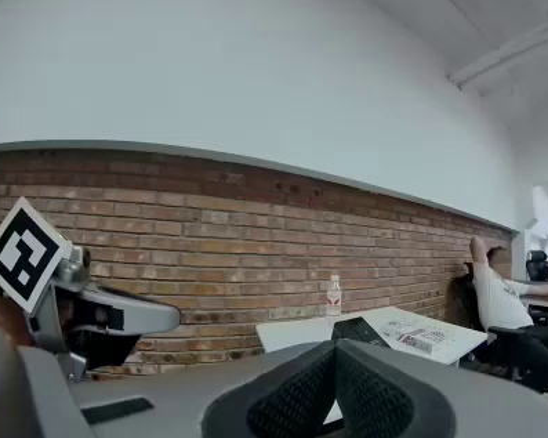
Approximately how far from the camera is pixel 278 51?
3.084ft

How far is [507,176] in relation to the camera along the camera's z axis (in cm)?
154.9

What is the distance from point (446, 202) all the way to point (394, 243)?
0.524 metres

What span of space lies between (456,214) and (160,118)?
2.064m

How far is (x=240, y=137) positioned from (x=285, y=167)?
220mm

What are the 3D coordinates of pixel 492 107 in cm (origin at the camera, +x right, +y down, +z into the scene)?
(269.1, -161.8, 162.6)

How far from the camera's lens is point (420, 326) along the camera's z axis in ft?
2.051

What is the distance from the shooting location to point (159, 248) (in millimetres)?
852

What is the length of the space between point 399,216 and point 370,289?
511 millimetres

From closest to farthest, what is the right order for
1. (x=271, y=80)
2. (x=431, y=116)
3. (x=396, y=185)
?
(x=271, y=80) < (x=396, y=185) < (x=431, y=116)

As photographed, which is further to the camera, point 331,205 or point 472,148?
point 472,148

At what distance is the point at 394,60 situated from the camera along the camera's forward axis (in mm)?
1170

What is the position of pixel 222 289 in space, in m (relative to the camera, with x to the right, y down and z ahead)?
(-0.225, 0.292, 0.882)

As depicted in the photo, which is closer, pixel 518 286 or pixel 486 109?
pixel 518 286

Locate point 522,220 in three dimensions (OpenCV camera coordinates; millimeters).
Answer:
(3234, -76, 1536)

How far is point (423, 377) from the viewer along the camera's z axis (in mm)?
51

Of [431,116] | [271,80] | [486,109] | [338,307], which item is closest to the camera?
[338,307]

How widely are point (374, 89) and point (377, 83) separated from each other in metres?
0.066

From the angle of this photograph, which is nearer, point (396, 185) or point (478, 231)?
point (396, 185)

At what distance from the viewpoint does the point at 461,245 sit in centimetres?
131.2

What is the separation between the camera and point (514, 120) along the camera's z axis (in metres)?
1.593

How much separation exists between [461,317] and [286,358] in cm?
212.3

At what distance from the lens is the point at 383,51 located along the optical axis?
1.150 m
